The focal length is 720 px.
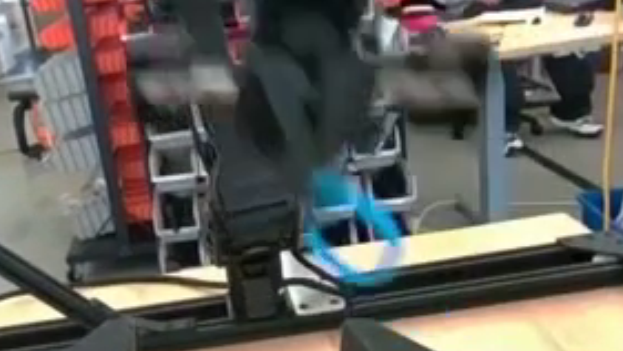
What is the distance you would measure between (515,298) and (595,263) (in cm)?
9.0

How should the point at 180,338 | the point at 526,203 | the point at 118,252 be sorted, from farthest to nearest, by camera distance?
the point at 526,203
the point at 118,252
the point at 180,338

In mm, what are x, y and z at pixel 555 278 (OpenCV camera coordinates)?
(229, 102, 747)

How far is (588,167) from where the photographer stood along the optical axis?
3334mm

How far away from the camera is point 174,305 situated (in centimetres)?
74.5

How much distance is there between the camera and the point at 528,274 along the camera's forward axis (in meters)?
0.752

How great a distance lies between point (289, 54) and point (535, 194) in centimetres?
290.6

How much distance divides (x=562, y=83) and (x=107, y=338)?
4.024 metres

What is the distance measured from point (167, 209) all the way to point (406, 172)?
792 millimetres

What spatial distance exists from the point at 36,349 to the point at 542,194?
271.1 centimetres

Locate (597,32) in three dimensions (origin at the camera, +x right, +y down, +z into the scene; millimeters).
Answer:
(835, -424, 2398)

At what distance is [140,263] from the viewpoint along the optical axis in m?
2.577

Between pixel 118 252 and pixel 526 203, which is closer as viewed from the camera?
pixel 118 252

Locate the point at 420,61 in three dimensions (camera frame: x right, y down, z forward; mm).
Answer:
(52, -57, 387)

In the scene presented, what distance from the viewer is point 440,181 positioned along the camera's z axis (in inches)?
130.18

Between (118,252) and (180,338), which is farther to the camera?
(118,252)

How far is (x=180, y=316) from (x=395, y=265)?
24.3 centimetres

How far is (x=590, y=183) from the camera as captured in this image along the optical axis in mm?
3166

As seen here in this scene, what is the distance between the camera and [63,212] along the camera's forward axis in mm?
3248

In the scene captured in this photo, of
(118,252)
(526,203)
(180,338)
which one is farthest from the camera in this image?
(526,203)

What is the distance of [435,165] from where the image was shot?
3.500 metres

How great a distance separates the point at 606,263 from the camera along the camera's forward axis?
30.09 inches
